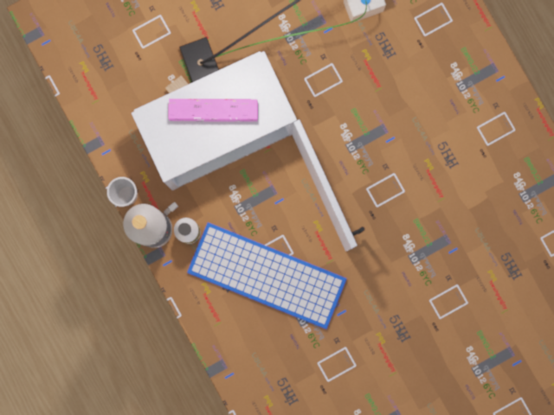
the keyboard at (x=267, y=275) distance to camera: 2.83 m.
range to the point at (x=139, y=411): 3.44 m.
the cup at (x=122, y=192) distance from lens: 2.86 m.
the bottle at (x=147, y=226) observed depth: 2.57 m.
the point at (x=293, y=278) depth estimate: 2.83 m.
